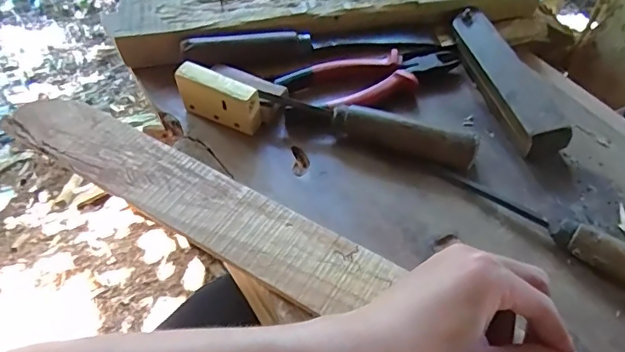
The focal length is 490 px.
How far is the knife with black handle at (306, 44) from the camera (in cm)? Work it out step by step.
Edges: (181, 52), (434, 36)
Physical size ≈ 26.1 cm
Size in the image = sqrt((434 - 181)^2 + (52 - 36)^2) = 254 px
Depth = focal length * physical size / size in the image = 490 * 26.1 / 254 = 50.4 cm
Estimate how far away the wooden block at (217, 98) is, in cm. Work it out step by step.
Edges: (174, 78), (260, 114)
Physical size ≈ 8.5 cm
Size in the image = sqrt((260 - 174)^2 + (114 - 78)^2) = 93 px
Depth = focal length * physical size / size in the image = 490 * 8.5 / 93 = 44.8 cm
